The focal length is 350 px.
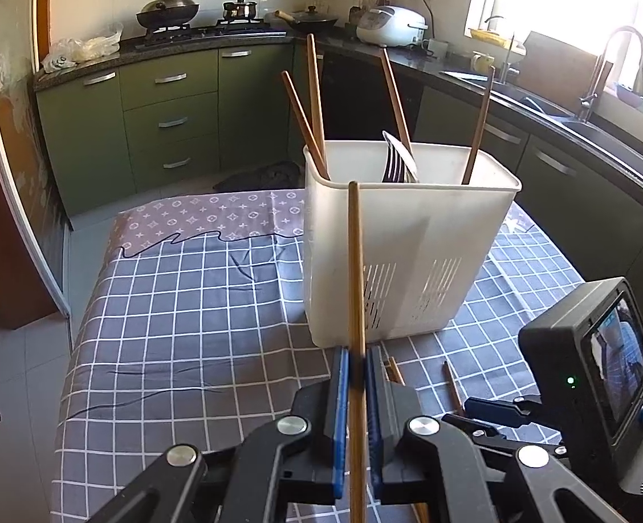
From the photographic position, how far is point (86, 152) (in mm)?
1309

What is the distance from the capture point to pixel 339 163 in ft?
0.778

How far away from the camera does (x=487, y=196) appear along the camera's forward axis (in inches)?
8.07

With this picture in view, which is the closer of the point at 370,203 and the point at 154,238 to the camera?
the point at 370,203

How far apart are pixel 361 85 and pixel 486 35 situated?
2.146 feet

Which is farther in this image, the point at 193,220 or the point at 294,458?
the point at 193,220

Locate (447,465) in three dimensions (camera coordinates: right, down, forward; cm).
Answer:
(2.5, 4.3, 6.1)

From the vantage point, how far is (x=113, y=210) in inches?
62.35

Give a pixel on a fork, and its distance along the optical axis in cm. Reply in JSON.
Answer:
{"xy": [395, 161], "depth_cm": 23.4}

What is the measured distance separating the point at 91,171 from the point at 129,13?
0.919 meters

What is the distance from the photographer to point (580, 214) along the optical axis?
2.284 feet

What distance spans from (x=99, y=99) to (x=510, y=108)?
1.571 m

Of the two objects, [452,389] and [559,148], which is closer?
[452,389]

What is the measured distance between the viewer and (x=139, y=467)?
197mm

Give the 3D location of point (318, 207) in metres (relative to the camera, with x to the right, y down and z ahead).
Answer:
(-0.002, -0.031, 0.200)

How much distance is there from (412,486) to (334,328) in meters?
0.211

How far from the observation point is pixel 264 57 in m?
1.512

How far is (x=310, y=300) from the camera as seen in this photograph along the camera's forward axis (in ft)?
0.850
